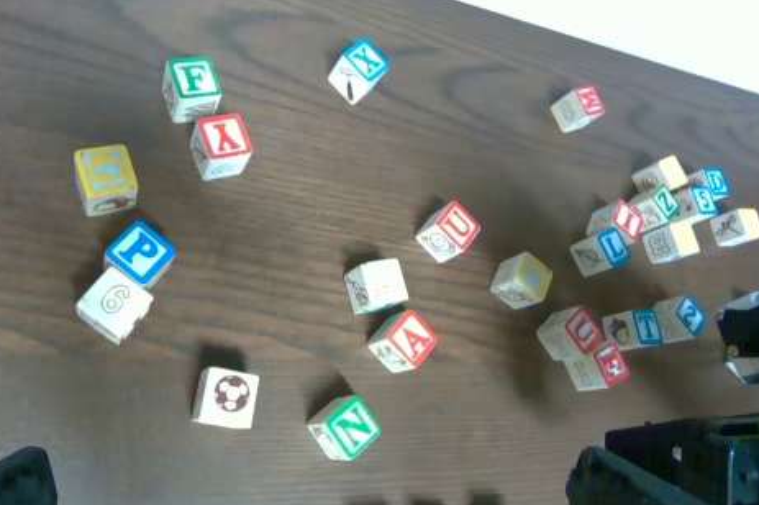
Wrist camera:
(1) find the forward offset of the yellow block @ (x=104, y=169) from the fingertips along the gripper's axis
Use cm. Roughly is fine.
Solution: Approx. 24 centimeters.
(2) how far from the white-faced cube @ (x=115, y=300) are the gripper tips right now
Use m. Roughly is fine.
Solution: Approx. 0.23 meters.
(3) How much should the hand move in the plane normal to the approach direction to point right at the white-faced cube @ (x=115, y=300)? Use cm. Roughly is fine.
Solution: Left by 11 centimeters, then down by 6 centimeters.
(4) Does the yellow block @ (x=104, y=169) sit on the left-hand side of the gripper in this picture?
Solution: Yes.
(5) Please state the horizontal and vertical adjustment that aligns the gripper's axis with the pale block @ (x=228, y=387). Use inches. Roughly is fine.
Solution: Left by 2 inches, then down by 4 inches.
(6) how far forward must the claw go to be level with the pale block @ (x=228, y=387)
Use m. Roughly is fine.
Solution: Approx. 0.18 meters.
